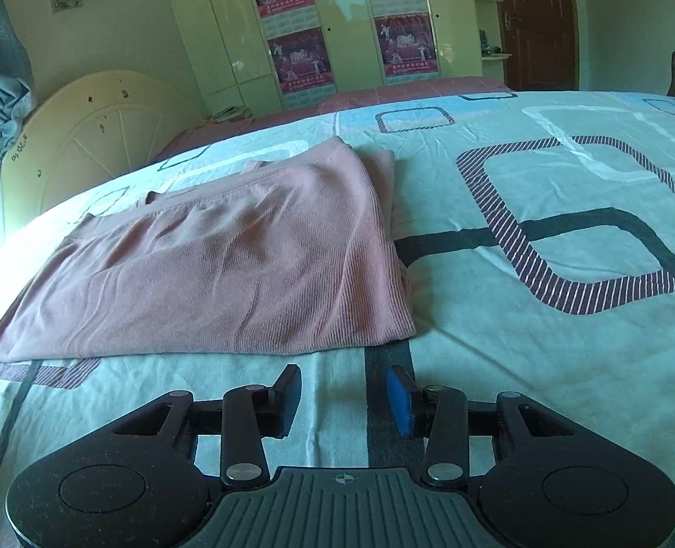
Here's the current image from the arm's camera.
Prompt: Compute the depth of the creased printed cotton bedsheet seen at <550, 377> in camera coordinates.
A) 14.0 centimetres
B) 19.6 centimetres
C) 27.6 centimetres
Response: A) 14.0 centimetres

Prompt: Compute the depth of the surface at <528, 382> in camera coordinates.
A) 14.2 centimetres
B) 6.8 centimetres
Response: A) 14.2 centimetres

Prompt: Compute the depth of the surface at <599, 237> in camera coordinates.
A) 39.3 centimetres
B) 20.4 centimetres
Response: B) 20.4 centimetres

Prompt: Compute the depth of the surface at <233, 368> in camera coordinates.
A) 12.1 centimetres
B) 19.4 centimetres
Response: B) 19.4 centimetres

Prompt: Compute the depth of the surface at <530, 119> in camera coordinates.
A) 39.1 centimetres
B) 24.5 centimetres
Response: A) 39.1 centimetres

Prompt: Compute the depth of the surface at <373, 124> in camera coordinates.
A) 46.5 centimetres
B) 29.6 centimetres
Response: A) 46.5 centimetres

